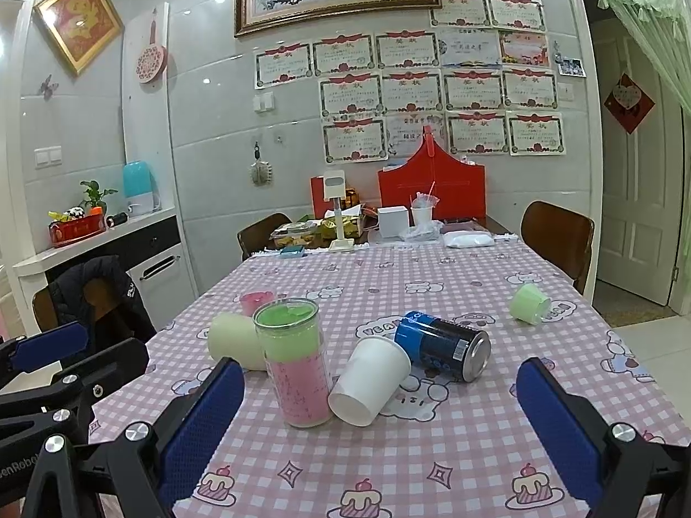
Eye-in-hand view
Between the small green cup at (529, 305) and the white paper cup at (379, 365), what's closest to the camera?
the white paper cup

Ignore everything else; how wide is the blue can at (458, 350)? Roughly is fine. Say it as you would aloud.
six centimetres

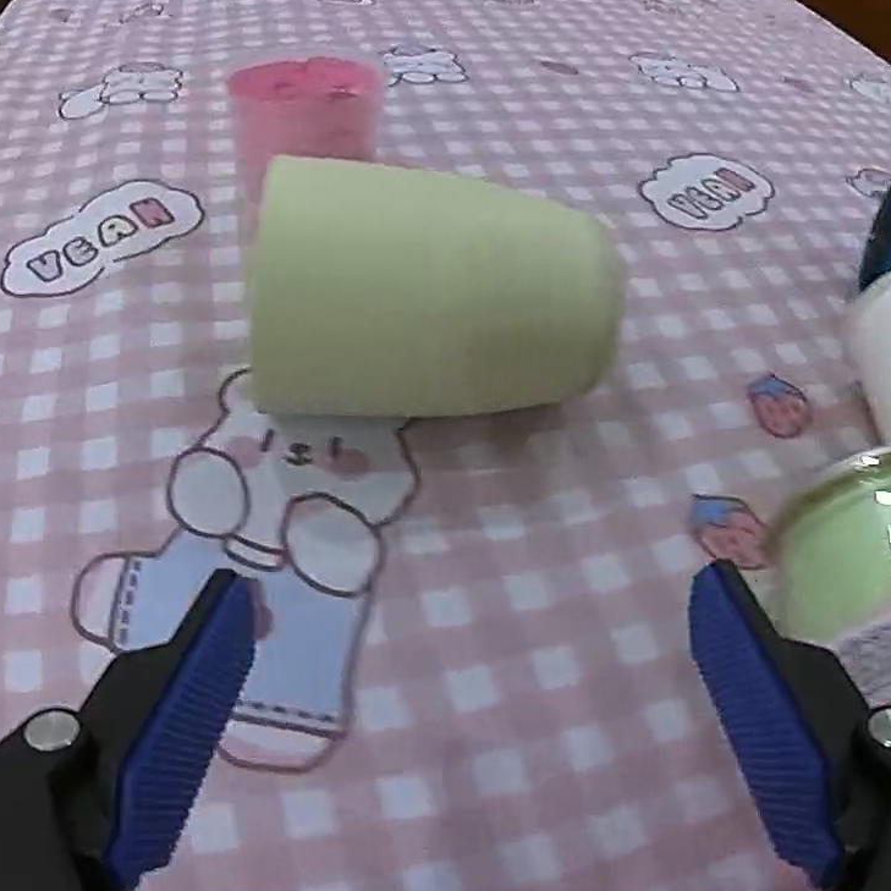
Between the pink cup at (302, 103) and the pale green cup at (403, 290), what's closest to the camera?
the pale green cup

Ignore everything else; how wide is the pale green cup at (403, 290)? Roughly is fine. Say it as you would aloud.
seven centimetres

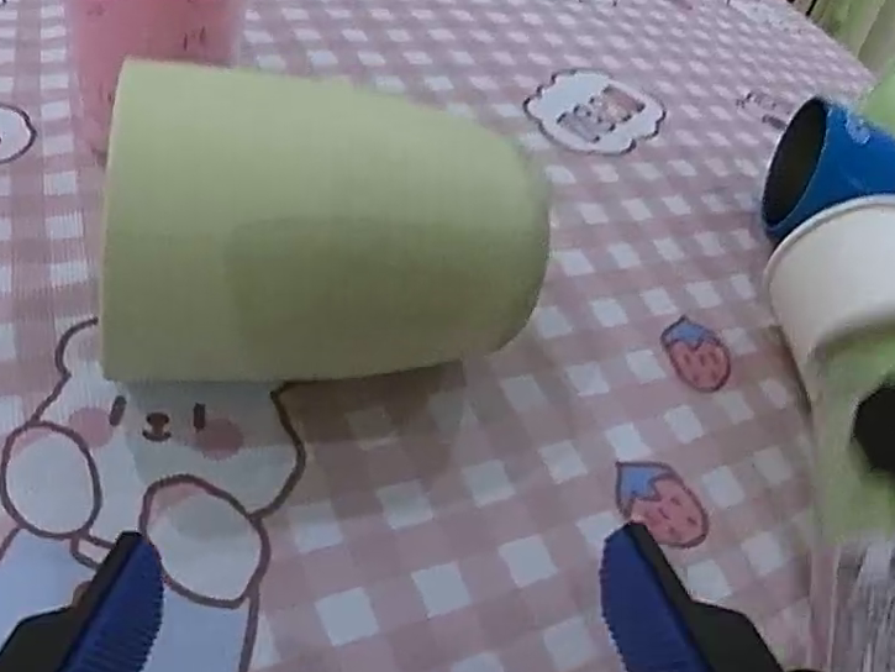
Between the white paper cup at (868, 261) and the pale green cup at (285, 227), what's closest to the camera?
the pale green cup

